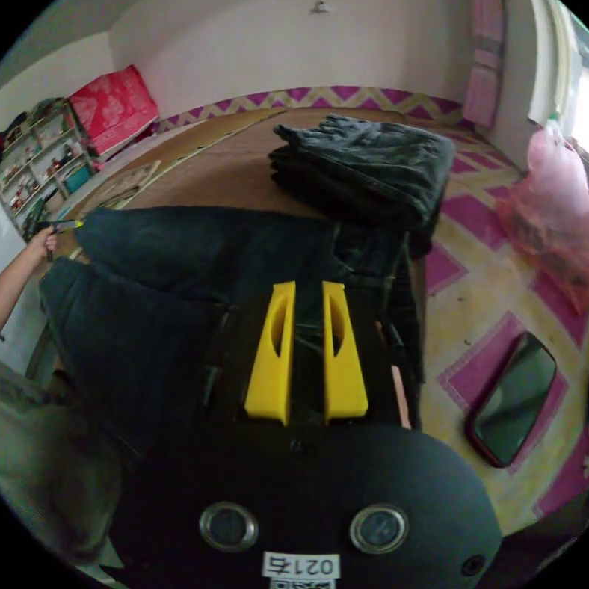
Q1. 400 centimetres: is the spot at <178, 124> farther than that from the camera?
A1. no

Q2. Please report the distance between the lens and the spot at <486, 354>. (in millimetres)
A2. roughly 212 millimetres

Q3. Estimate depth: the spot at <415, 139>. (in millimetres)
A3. roughly 320 millimetres

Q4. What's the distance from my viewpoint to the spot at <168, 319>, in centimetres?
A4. roughly 28.4 centimetres

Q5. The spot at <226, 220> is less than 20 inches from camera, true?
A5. yes

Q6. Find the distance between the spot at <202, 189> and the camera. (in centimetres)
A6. roughly 55.4 centimetres

